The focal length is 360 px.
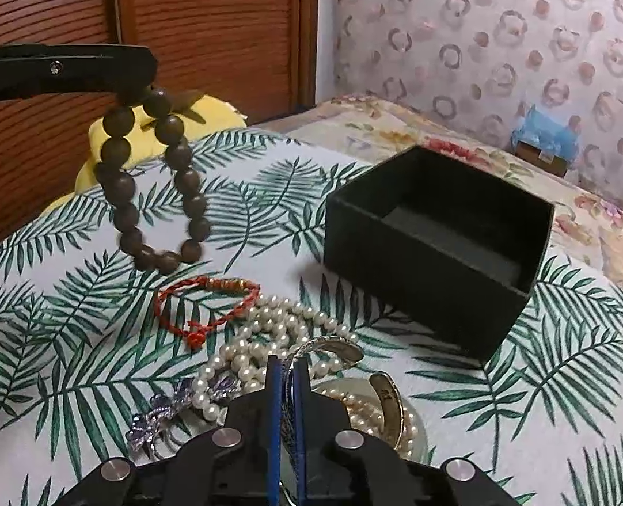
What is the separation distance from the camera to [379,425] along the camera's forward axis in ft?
0.487

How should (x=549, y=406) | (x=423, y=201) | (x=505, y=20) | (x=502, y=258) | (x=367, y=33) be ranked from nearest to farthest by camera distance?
(x=549, y=406)
(x=502, y=258)
(x=423, y=201)
(x=505, y=20)
(x=367, y=33)

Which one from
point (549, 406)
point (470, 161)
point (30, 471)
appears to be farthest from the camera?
point (470, 161)

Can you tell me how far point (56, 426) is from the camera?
13.8 centimetres

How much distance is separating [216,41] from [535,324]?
1.093 m

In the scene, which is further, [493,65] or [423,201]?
[493,65]

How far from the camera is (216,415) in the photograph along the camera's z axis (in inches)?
5.59

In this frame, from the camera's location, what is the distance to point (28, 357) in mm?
169

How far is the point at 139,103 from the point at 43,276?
19.7cm

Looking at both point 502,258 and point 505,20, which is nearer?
point 502,258

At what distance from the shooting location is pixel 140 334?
194mm

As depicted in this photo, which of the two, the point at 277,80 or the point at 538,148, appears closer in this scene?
the point at 277,80

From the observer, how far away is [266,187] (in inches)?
12.91

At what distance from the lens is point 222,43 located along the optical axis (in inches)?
37.37

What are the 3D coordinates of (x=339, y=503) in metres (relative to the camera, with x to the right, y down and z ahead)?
(0.007, 0.053, 0.062)

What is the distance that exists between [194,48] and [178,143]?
3.165 feet

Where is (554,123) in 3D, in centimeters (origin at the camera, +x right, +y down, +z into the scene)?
(134.1, -73.4, 152.0)

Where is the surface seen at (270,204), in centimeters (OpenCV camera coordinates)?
(-3.5, -4.3, 30.7)

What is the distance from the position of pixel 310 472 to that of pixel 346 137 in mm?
1135

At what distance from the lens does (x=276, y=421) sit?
0.086m

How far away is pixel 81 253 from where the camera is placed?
25.1cm

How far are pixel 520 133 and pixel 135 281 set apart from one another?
2.017 meters

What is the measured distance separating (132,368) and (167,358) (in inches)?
0.85
